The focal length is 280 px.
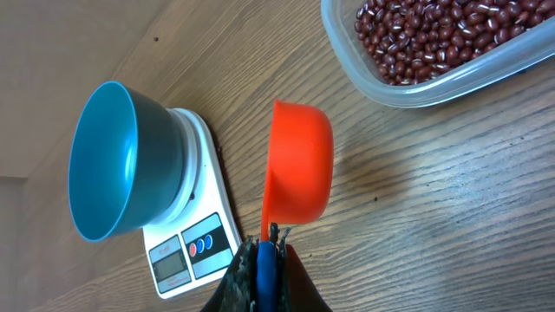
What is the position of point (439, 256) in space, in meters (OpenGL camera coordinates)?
(0.111, -0.069, -0.189)

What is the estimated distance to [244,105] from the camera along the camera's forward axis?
1.054 ft

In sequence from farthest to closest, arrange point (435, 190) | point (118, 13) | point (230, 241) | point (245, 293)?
point (118, 13) > point (230, 241) > point (435, 190) > point (245, 293)

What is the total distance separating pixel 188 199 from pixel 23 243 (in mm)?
806

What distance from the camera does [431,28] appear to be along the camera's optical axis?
0.17 m

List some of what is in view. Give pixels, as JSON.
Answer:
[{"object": "orange scoop", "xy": [299, 160]}]

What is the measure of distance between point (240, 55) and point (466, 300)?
311 mm

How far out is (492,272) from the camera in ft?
0.56

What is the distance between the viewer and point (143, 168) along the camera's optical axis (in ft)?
0.82

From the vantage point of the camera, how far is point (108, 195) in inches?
13.95

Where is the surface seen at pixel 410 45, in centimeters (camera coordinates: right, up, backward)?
(8.4, 6.8, -17.4)

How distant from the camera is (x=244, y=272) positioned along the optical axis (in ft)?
0.23

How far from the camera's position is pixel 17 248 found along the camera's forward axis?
82.1 centimetres

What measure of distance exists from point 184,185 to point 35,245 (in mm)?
705

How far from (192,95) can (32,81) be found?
393 millimetres

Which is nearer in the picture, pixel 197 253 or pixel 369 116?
pixel 369 116

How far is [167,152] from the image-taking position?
0.28m

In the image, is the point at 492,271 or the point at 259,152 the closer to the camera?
the point at 492,271
